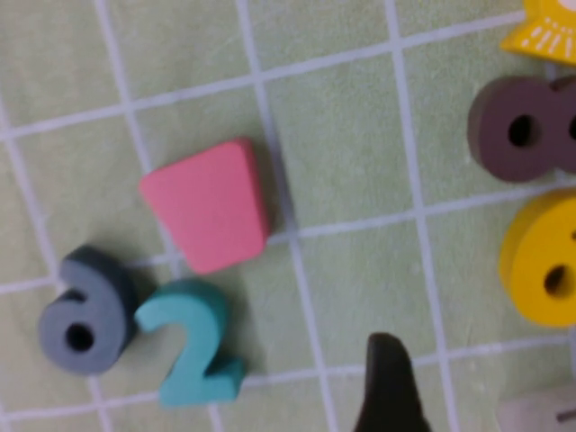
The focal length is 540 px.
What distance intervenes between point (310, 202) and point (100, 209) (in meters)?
0.07

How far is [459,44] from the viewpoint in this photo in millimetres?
148

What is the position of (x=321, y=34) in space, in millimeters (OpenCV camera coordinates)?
(11, -52, 150)

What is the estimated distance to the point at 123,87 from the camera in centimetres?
16.0

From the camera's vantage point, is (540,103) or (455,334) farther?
(455,334)

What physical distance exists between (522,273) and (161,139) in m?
0.11

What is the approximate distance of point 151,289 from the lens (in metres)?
0.18

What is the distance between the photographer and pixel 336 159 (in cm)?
15.9

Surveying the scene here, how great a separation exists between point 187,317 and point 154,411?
47mm

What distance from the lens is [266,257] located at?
0.17 m

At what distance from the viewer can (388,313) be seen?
169 mm

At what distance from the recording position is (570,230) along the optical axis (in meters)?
0.14

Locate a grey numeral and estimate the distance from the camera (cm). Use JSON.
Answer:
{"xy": [86, 310], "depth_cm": 16.8}

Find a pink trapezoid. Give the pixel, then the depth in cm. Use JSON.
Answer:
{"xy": [209, 217], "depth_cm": 15.5}

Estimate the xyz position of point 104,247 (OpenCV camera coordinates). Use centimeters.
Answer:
(-5.6, 0.8, 17.4)

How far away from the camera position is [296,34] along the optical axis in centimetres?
15.1

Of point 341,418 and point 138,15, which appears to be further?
point 341,418

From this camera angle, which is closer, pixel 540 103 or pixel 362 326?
pixel 540 103

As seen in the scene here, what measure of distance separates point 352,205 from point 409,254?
0.90 inches
